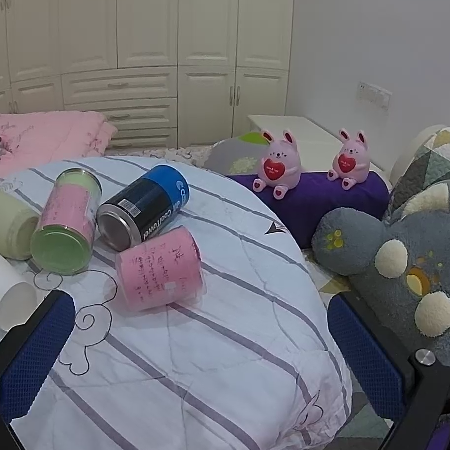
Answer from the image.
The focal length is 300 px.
Relative to the grey plush toy, does the pink cup belong to the background or the foreground of the shot? the foreground
If a marble started at the grey plush toy and rolled straight toward the left edge of the photo, would it cross the photo's centre line? yes
Counting the grey plush toy and the pink cup, how many lie further left in the image than the pink cup: one or none? none
Is `depth(the grey plush toy) - depth(the pink cup)` negative or positive? positive
